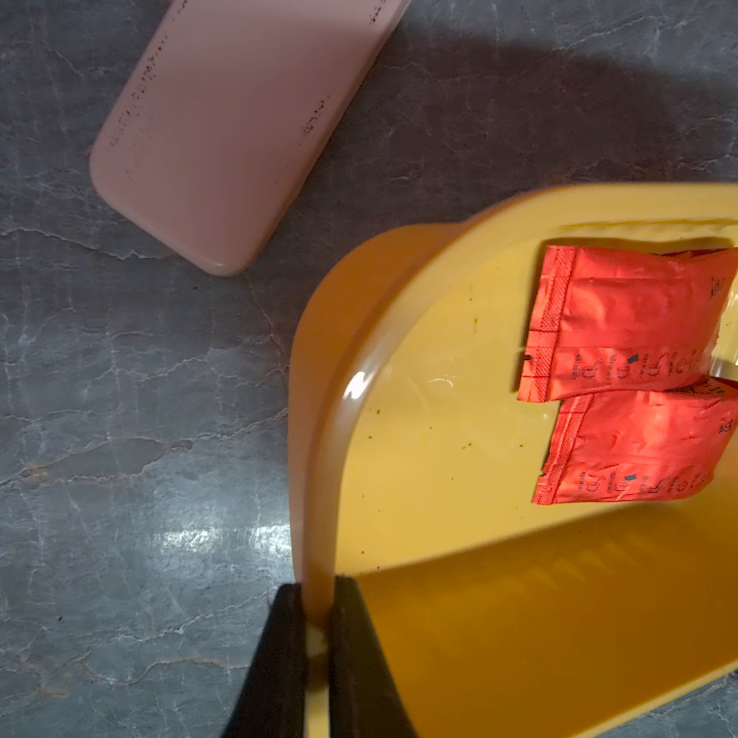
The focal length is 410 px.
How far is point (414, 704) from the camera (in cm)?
13.8
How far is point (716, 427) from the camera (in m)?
0.187
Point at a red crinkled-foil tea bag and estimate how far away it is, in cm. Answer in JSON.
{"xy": [635, 444], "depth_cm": 18.3}
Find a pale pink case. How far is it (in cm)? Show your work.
Position in the image: (249, 72)
Edges: (150, 43), (323, 145)
Span in the image = √((323 - 150)² + (145 - 43)²) = 201 px
True span ≈ 6.9 cm
Distance = focal length × true span / span in the image = 410 × 6.9 / 201 = 14.1 cm
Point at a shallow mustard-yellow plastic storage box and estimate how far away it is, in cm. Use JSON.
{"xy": [553, 618], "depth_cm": 16.6}
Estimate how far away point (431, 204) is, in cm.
19.2
